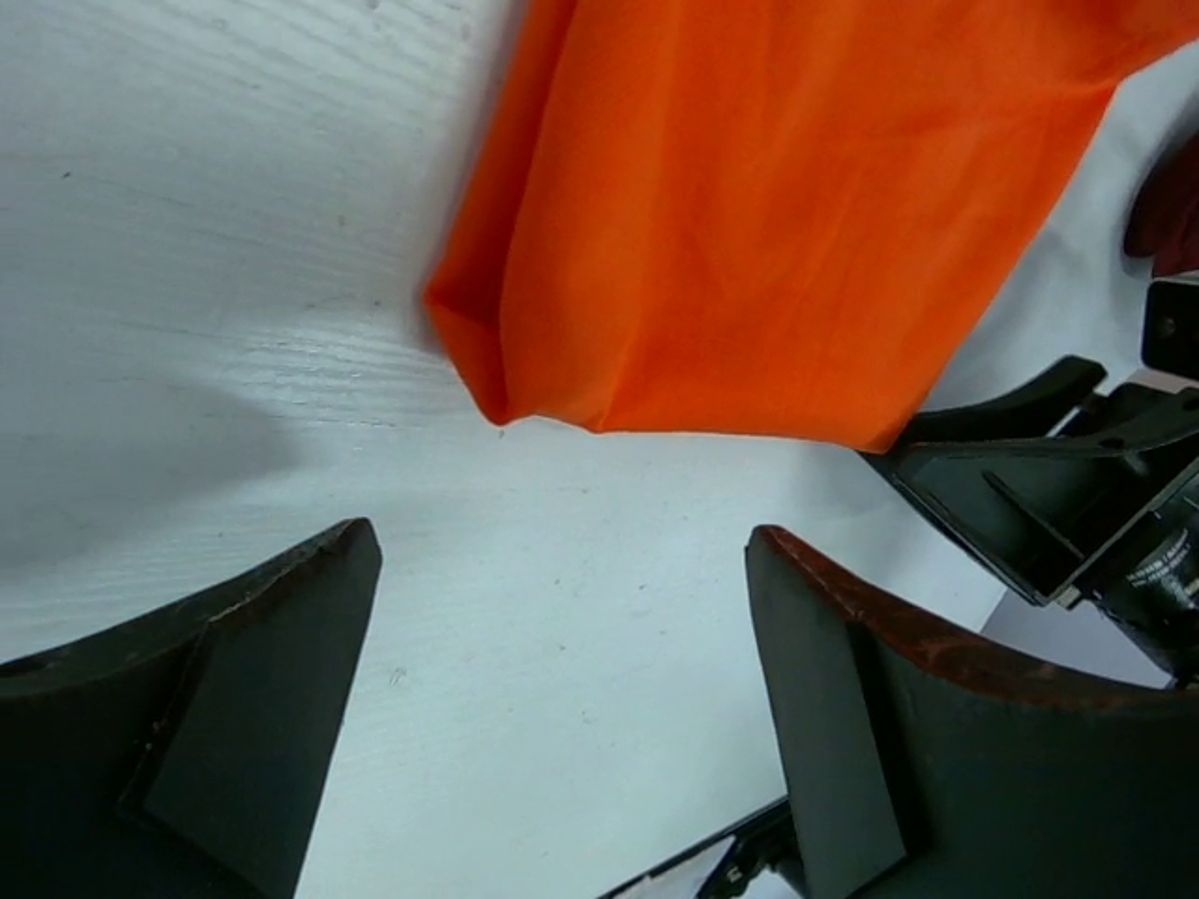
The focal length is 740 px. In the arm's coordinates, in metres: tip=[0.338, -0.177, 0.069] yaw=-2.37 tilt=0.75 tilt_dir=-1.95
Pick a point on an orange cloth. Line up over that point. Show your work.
Orange cloth: at (742, 216)
Where the gripper would land: (435, 438)
Gap right in the image ~ 0.088 m
Gap up in the image ~ 0.042 m
Image right, in the arm's axes = (cos(yaw), sin(yaw)) = (cos(-2.37), sin(-2.37)) = (-0.717, -0.697)
Image up, in the arm's axes = (-sin(yaw), cos(yaw)) = (0.697, -0.717)
Move = gap right * image right + gap up * image up = 0.088 * (-0.717, -0.697) + 0.042 * (0.697, -0.717) = (-0.034, -0.091) m
Target = tip + move = (0.338, -0.177) + (-0.034, -0.091) = (0.304, -0.268) m
Length of the move = sqrt((-0.034)**2 + (-0.091)**2) = 0.097 m
Lined up before the move (within 0.02 m)? 0.097 >= 0.02, so no
